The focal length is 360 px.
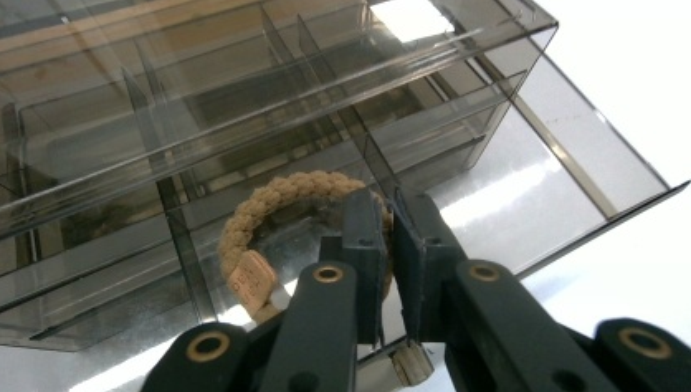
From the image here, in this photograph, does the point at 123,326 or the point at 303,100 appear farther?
the point at 123,326

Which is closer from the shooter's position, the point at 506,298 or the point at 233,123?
the point at 506,298

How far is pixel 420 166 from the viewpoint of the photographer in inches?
7.38

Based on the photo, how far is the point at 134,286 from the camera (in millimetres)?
149

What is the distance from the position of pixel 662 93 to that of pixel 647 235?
0.403ft

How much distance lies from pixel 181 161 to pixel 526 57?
132 mm

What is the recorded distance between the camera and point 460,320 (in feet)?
0.228

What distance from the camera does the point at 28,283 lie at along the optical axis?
0.112 meters

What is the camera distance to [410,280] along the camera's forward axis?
0.082 m

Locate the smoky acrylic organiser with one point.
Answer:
(268, 105)

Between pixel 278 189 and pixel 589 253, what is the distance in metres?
0.192

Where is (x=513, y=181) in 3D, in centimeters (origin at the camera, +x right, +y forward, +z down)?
(10.5, 22.4, -0.9)

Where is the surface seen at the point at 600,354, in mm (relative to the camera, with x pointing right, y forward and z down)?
(41, 57, 25)

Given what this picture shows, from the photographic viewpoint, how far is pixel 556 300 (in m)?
0.192

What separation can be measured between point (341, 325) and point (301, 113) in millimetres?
72

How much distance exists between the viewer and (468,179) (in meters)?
0.225

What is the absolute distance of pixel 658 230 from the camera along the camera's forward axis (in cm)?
21.1

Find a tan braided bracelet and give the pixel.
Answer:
(280, 215)

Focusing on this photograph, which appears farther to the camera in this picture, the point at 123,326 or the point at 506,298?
the point at 123,326
